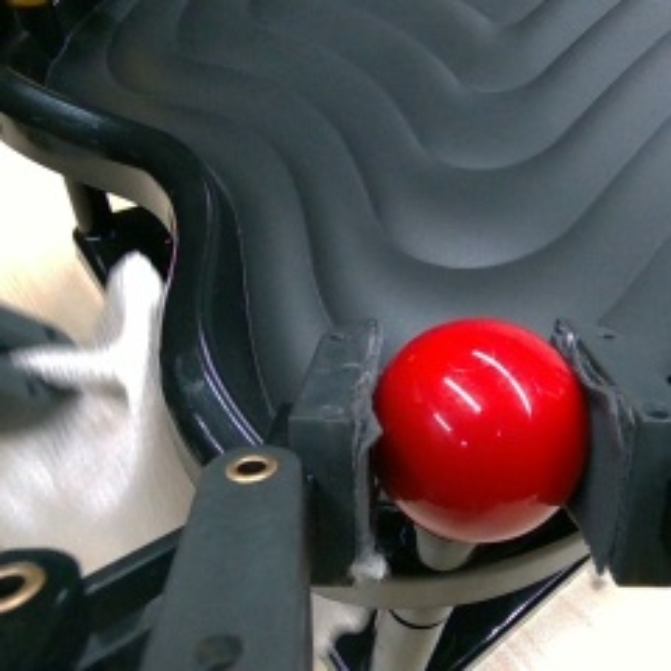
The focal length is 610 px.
[request] Tell me the width of the red ball in the real world. Measure in m. Reply in plain English.
[reply] 0.027 m, roughly.
[request] Work out how far the red ball is from the camera's viewpoint. Measure in m. Reply in plain English.
[reply] Roughly 0.078 m.
